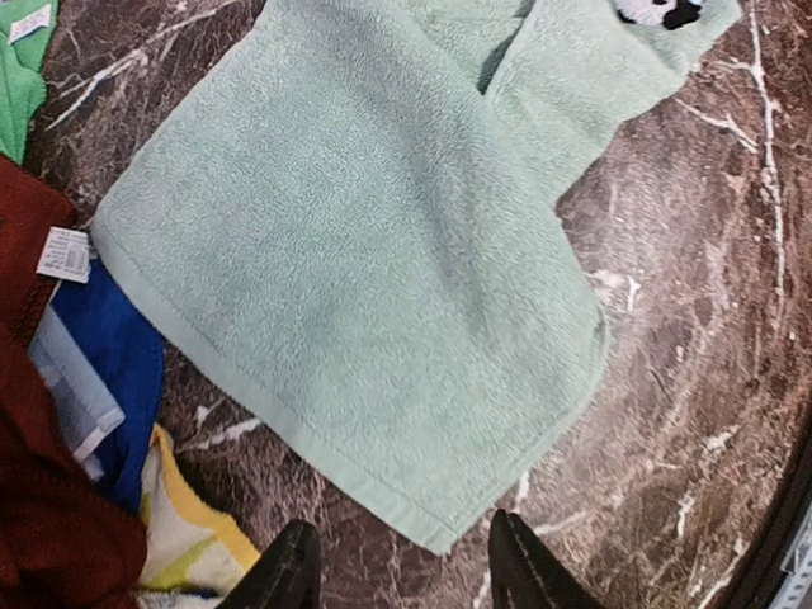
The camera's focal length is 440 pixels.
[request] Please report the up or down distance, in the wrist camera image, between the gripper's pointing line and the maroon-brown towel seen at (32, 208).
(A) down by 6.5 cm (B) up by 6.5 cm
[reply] B
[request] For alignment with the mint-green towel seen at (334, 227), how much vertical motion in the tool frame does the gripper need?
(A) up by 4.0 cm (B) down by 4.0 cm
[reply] A
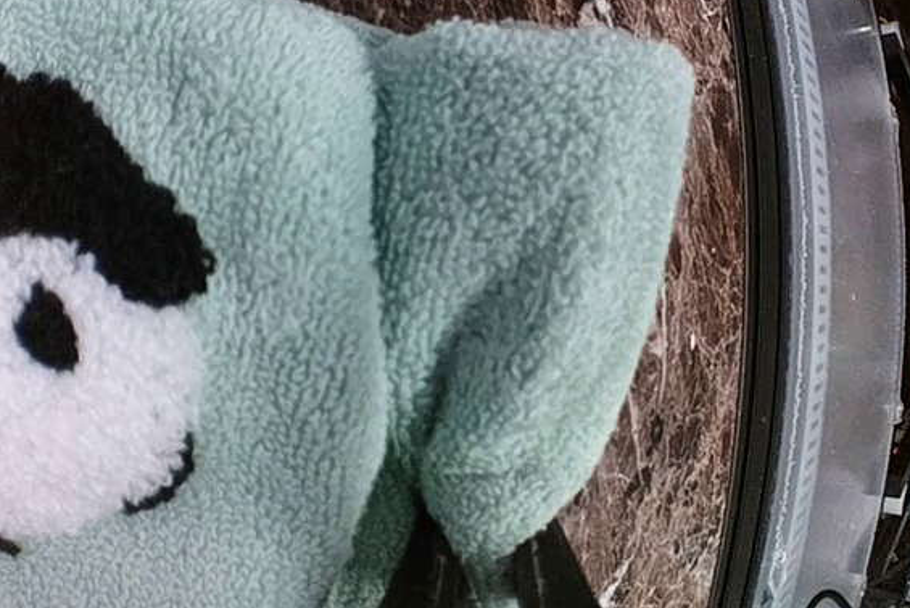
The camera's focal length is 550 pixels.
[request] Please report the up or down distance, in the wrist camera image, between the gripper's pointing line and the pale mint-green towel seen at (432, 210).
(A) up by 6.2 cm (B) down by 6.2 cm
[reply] A
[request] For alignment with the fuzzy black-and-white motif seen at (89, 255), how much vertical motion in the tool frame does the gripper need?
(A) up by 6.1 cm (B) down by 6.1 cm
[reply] A
